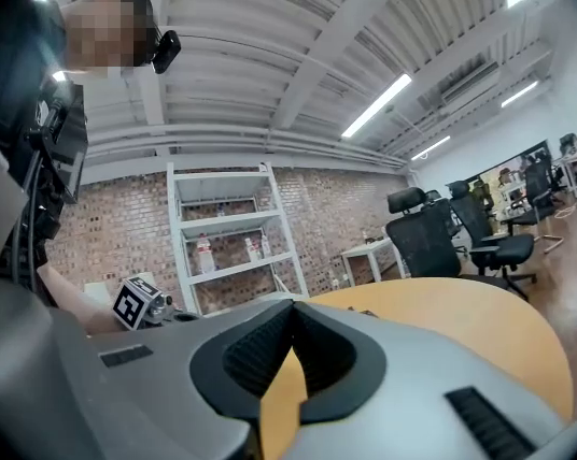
So how far is the point at (335, 119) from the point at (414, 249), in meters? -> The distance is about 2.39m.
Guess how far the point at (338, 169) is from the lens. I need it in meters. -> It's roughly 2.88m from the lens.
Tell me: the point at (230, 174) or the point at (335, 119), which is nearer the camera? -> The point at (230, 174), I think.
Say whether the point at (411, 156) is located less than 6m from the camera that shot this. -> Yes
Please compute the straight-line distance between the point at (411, 156) and the point at (338, 169). I need it in meters. -> About 2.62m, straight-line.
From this vantage point, how far off is the point at (186, 94), in meters? -> Its depth is about 1.30m.
